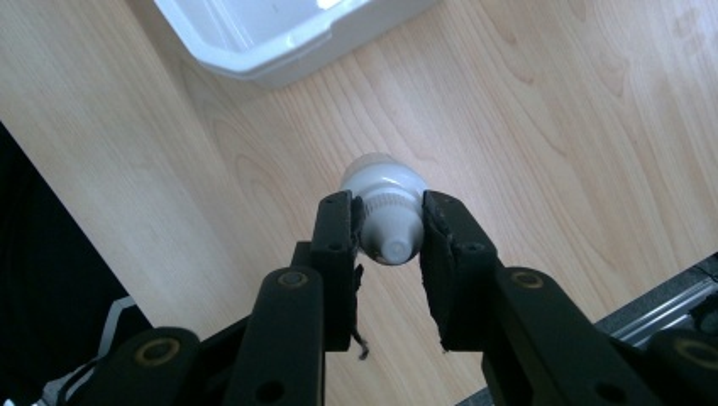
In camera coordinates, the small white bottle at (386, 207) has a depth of 0.10 metres.
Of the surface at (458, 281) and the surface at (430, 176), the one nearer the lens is the surface at (458, 281).
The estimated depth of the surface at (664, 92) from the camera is 0.30 metres.
